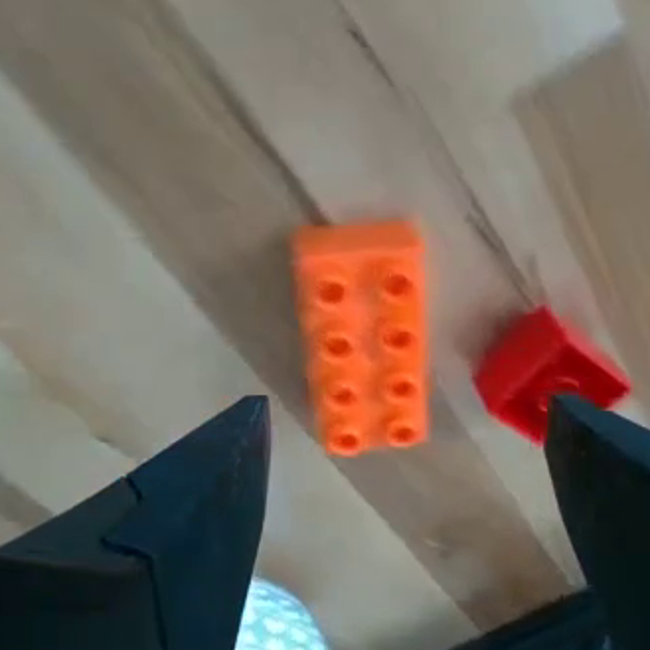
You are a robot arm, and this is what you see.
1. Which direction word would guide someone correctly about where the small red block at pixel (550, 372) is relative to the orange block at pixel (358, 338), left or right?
right
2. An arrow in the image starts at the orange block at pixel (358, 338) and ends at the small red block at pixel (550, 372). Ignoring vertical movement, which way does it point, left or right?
right
